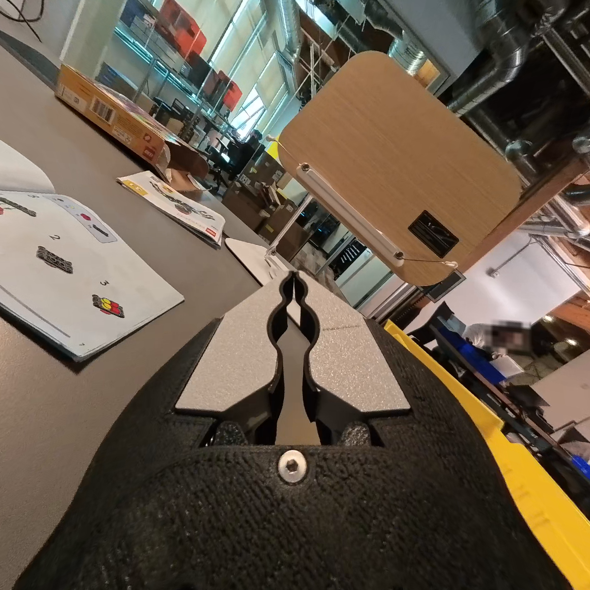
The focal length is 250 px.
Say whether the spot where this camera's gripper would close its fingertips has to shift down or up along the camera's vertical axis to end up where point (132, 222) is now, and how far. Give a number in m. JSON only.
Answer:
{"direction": "up", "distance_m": 0.062}

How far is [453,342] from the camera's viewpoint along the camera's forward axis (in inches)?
85.70

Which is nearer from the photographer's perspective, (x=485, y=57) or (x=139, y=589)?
(x=139, y=589)

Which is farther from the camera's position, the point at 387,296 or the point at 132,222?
the point at 387,296

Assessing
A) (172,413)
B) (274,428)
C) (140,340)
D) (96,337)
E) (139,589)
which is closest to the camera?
(139,589)

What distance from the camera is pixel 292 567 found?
0.126ft

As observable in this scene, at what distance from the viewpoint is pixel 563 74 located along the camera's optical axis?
88.63 inches

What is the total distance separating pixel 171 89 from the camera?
12.637 feet

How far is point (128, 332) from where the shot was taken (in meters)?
0.160

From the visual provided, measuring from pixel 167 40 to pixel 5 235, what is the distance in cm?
421.1

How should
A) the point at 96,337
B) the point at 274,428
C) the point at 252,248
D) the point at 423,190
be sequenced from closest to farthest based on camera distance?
the point at 96,337 → the point at 274,428 → the point at 423,190 → the point at 252,248

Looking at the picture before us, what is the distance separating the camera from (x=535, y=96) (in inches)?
99.37

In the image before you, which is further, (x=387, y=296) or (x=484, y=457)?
(x=387, y=296)

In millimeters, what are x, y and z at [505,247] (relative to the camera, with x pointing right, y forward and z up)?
(3618, 4257, 811)

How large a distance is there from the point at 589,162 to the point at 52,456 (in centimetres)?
351.4

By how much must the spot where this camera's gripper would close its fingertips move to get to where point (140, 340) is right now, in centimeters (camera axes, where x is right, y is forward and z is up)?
(-10.3, 1.1, -4.4)

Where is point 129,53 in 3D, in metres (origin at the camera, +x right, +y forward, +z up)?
(-2.069, 3.095, 3.026)

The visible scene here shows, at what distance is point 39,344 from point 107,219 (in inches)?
6.02

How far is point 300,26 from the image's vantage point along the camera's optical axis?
4.328 meters

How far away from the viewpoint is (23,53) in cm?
39.5

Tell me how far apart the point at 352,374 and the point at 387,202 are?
37.3 centimetres

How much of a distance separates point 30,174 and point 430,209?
17.97 inches

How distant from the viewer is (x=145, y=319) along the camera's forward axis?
0.179 meters

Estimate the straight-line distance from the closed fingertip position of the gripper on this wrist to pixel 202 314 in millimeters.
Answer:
118

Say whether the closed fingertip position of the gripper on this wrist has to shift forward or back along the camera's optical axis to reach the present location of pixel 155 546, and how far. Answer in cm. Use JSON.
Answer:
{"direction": "back", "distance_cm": 11.3}

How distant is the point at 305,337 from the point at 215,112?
5.313m

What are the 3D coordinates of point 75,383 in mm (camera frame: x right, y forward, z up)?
(-108, 122, -44)
